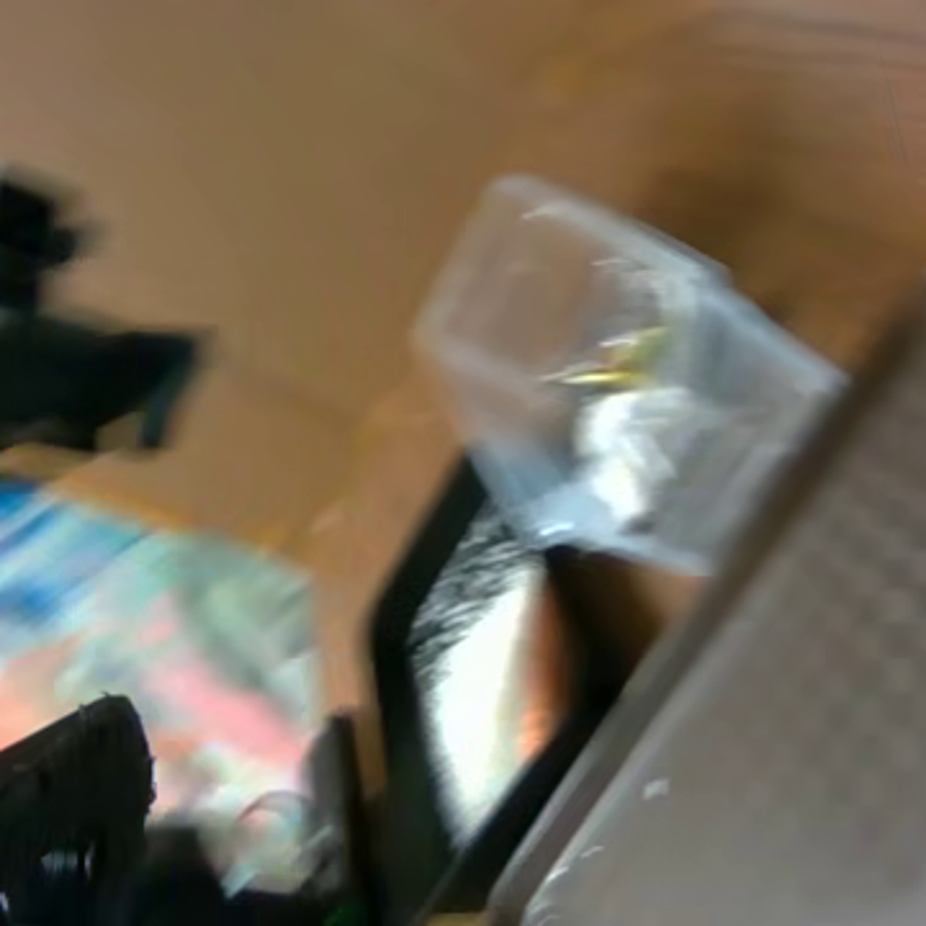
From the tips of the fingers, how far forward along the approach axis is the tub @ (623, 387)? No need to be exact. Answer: That'd be 13 inches.
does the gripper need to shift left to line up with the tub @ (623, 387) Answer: no
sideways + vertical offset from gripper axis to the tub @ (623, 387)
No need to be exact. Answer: It's 2 inches right and 3 inches down.
